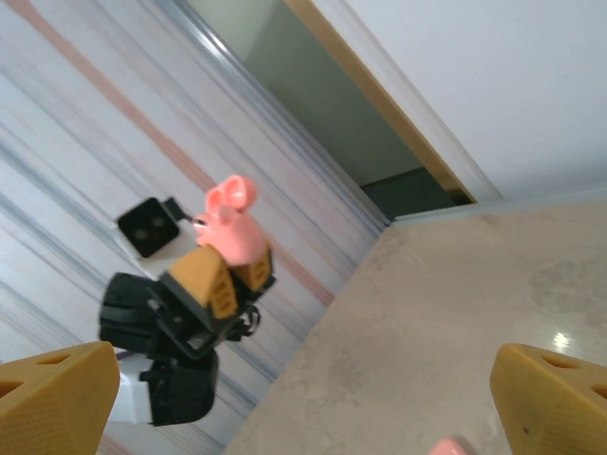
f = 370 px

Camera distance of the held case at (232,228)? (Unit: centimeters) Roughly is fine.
22 centimetres
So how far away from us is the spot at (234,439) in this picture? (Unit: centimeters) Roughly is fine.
76 centimetres
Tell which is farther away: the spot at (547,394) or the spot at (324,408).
the spot at (324,408)
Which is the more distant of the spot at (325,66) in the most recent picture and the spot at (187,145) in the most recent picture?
the spot at (325,66) in the most recent picture
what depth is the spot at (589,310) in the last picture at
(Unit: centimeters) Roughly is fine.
41 centimetres
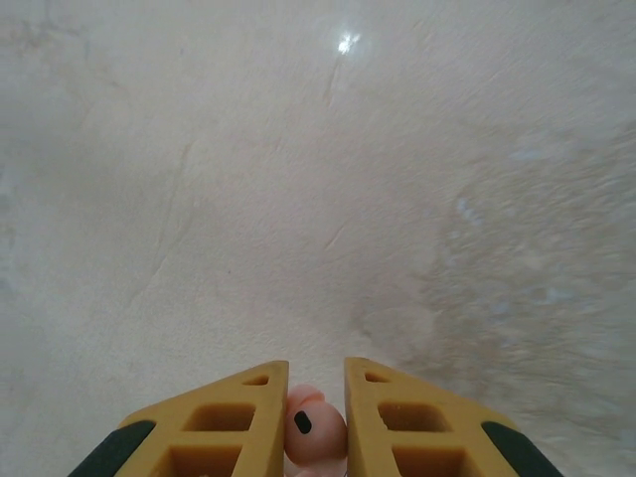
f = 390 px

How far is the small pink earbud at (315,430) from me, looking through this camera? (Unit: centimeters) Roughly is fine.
9 centimetres
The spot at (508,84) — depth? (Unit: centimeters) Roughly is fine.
13 centimetres
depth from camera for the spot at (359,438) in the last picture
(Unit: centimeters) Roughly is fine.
6 centimetres
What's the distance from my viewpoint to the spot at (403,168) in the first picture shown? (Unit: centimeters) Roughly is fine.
332 centimetres
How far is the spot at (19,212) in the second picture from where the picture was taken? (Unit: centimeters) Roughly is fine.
23 centimetres
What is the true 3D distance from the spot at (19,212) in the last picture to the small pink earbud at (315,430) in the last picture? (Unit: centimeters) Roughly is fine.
24 centimetres
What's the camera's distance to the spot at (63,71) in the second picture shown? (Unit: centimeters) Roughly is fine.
23 centimetres
